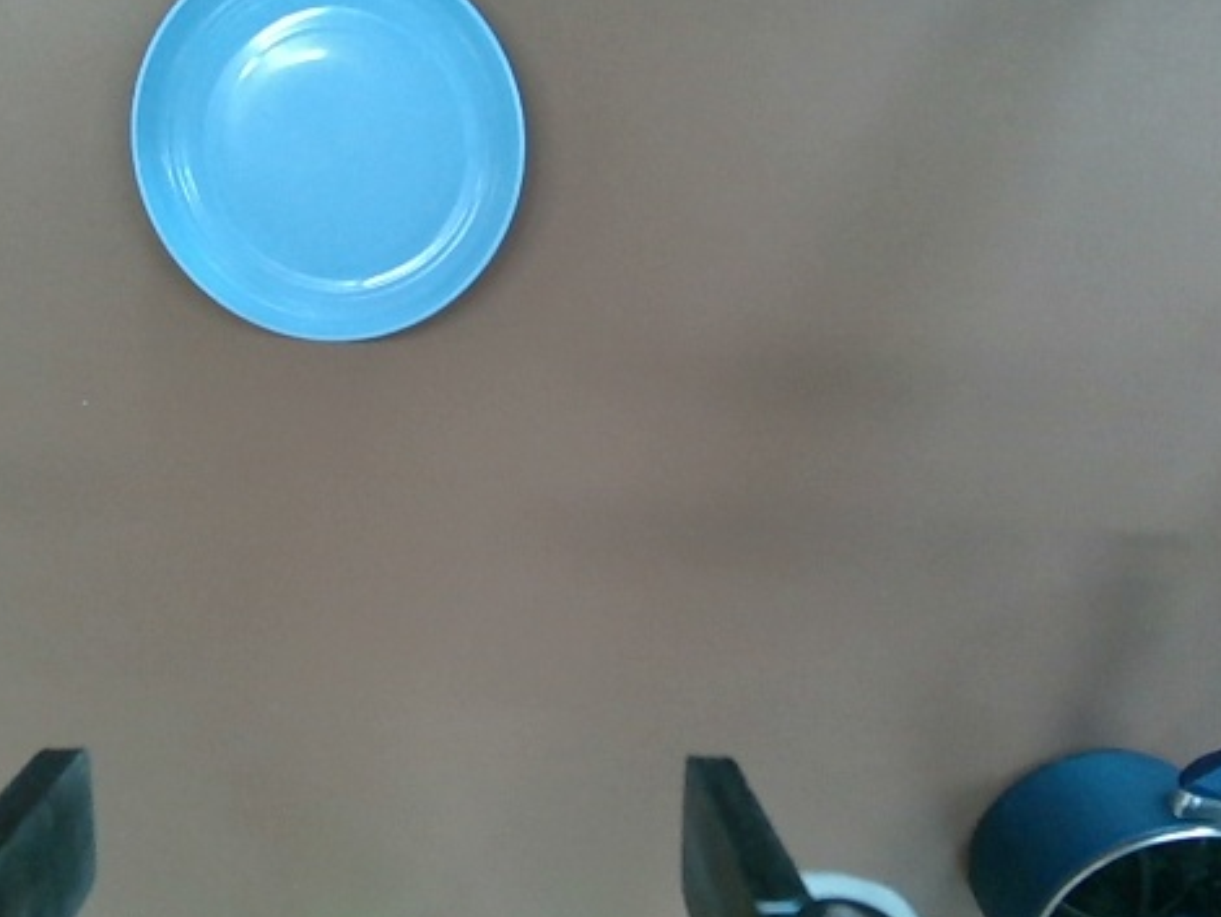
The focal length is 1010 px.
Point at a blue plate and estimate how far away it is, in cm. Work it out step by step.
Position in the image: (328, 100)
Edge pixels: (133, 137), (523, 137)
Span in the image = 523 − 133 = 390 px
Actual span ≈ 19.8 cm
Depth = focal length × actual span / span in the image = 1010 × 19.8 / 390 = 51.3 cm
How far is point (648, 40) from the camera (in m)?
0.513
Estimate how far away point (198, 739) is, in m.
0.634
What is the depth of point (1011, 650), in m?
0.613
